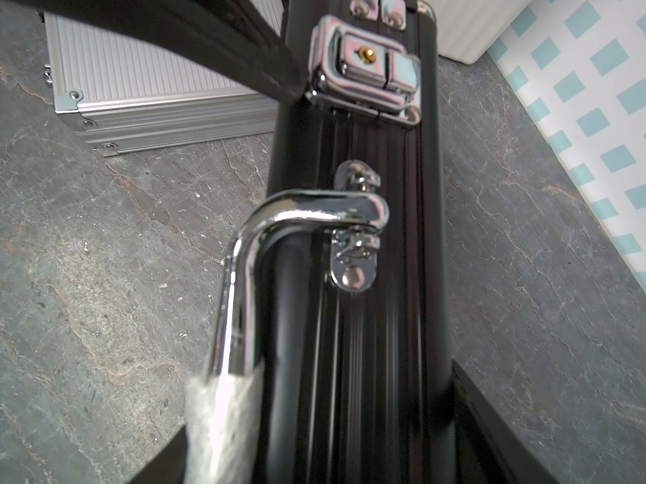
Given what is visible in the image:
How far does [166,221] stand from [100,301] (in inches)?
3.31

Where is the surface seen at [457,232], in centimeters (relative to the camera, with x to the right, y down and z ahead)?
(17.2, -1.2, 33.6)

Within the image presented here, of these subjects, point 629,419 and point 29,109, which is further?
point 629,419

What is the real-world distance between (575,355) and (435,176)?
398mm

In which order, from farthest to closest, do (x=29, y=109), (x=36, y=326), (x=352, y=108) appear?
1. (x=29, y=109)
2. (x=36, y=326)
3. (x=352, y=108)

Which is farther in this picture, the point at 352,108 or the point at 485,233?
the point at 485,233

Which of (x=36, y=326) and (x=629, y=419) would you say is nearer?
(x=36, y=326)

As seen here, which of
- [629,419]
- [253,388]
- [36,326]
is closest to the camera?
[253,388]

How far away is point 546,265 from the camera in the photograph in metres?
0.350

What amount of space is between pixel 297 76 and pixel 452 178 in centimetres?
32.4

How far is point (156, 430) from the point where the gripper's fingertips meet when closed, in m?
0.230

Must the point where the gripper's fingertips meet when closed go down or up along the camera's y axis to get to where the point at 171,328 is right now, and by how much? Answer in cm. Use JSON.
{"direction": "down", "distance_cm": 2.6}

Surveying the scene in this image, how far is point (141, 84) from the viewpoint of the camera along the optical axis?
237mm

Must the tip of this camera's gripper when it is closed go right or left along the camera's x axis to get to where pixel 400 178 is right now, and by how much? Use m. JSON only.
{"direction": "right", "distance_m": 0.020}

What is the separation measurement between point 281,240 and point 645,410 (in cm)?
53.6

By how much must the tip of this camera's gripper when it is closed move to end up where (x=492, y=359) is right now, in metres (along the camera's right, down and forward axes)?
(0.192, 0.080, 0.212)

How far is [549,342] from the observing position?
0.326 metres

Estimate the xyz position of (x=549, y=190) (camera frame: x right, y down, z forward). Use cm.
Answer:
(33.3, -7.0, 37.8)

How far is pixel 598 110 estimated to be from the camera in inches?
14.30

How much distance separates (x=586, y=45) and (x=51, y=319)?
67.9cm

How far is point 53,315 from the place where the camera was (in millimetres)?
247

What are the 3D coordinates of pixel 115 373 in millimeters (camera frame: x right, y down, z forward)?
(-177, 105, 245)

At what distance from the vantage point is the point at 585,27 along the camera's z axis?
1.113ft

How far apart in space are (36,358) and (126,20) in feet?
0.975

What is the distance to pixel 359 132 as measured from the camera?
9.1 cm

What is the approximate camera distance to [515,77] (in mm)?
430

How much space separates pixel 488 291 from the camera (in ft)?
1.068
